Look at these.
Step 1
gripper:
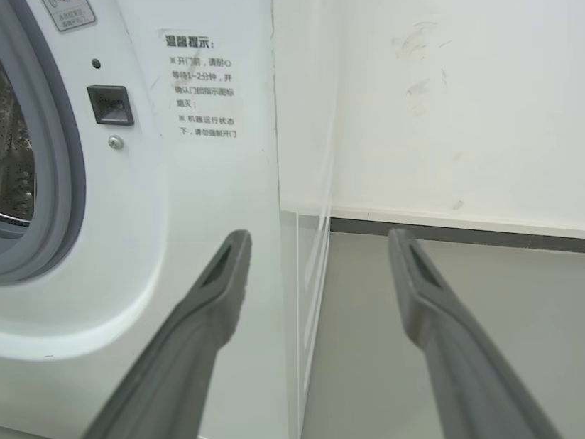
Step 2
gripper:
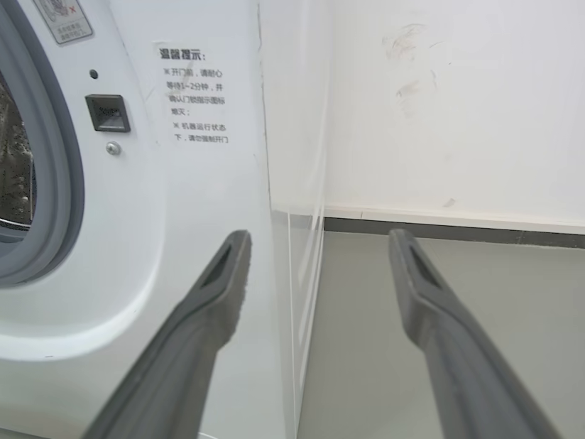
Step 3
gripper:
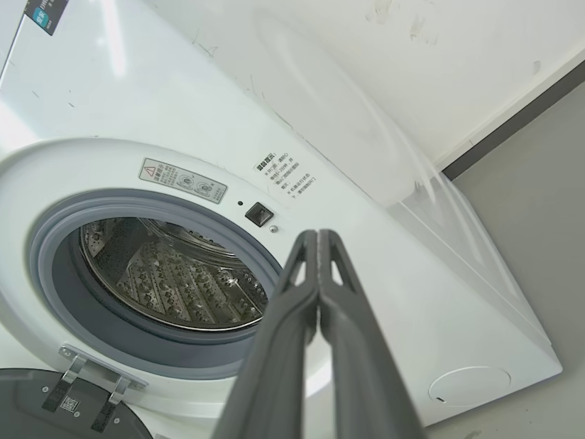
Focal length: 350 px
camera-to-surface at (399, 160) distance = 54.9 cm
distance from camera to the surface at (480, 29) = 73.8 cm
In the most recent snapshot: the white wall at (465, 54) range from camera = 77.3 cm
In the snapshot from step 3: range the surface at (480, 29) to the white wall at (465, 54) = 5.6 cm
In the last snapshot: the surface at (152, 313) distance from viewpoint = 63.3 cm
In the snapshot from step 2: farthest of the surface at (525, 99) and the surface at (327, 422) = the surface at (525, 99)
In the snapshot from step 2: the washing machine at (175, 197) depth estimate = 21.8 cm
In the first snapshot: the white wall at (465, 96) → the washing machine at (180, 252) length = 68.8 cm
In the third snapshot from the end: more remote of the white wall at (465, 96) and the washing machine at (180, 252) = the white wall
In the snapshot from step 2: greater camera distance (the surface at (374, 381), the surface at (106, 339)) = the surface at (374, 381)
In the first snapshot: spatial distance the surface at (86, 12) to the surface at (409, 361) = 62.9 cm
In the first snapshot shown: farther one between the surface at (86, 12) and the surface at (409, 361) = the surface at (409, 361)
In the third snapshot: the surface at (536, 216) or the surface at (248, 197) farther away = the surface at (536, 216)
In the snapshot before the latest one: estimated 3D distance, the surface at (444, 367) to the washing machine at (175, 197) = 18.5 cm
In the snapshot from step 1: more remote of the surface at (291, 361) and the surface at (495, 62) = the surface at (495, 62)
